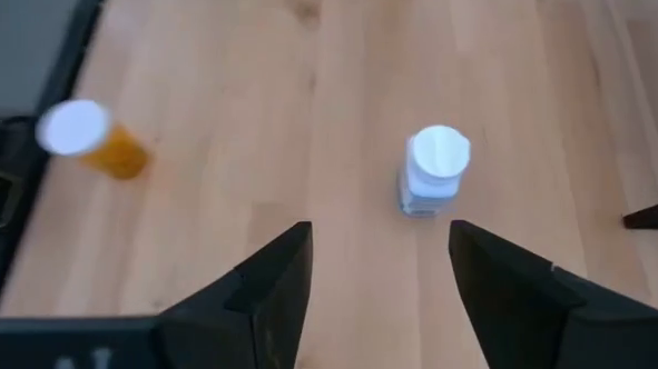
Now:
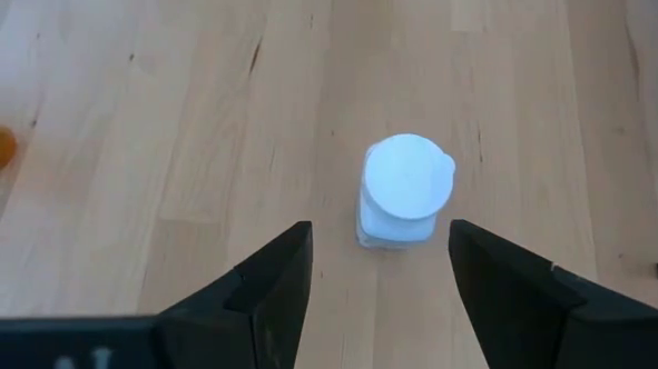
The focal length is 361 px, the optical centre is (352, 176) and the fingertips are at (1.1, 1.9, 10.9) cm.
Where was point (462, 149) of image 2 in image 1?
[472, 137]
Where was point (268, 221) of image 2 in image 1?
[334, 201]
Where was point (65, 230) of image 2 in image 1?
[188, 218]
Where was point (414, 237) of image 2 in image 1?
[447, 195]
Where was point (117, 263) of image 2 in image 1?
[227, 239]
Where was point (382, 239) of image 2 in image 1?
[423, 202]
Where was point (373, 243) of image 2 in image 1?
[415, 208]
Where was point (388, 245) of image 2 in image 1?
[426, 207]
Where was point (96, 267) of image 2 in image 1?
[212, 243]
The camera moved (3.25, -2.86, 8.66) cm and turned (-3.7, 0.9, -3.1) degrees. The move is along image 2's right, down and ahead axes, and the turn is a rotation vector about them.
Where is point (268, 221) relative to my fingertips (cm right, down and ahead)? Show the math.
Match in image 1: (334, 201)
Lens distortion: small
With the camera's turn undone = (334, 201) rotated by (3.7, -0.9, 3.1) degrees = (328, 177)
Parallax in x = 328 - 268 = 60 px
Pixels from centre = 328 - 352 = -24 px
Depth = (focal length * move right - pixels from centre * move ahead) / parallax = (361 * 3.25 - (-24) * 8.66) / 60 = (1173.25 - (-207.84)) / 60 = 1381.09 / 60 = 23.0 cm
Right of the camera = (x - centre x) * depth / focal length = (268 - 352) * 23.0 / 361 = -5.4 cm
Down from the camera = (y - centre y) * depth / focal length = (221 - 176) * 23.0 / 361 = 2.9 cm
From the fingertips = (right, down, depth) - fingertips = (-5.4, 2.9, 23.0) - (1.1, 1.9, 10.9) = (-6.5, 1.0, 12.1) cm
Between the fingers? no
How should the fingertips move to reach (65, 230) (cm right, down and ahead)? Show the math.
Match in image 1: (188, 218)
Lens distortion: small
With the camera's turn undone = (188, 218) rotated by (3.7, -0.9, 3.1) degrees = (180, 186)
Parallax in x = 180 - 65 = 115 px
Pixels from centre = 180 - 352 = -172 px
Depth = (focal length * move right - pixels from centre * move ahead) / parallax = (361 * 3.25 - (-172) * 8.66) / 115 = (1173.25 - (-1489.52)) / 115 = 2662.77 / 115 = 23.2 cm
Right of the camera ≈ -18.8 cm
Down from the camera ≈ 3.5 cm
From the fingertips = (right, down, depth) - fingertips = (-18.8, 3.5, 23.2) - (1.1, 1.9, 10.9) = (-19.9, 1.6, 12.3) cm
Between the fingers? no
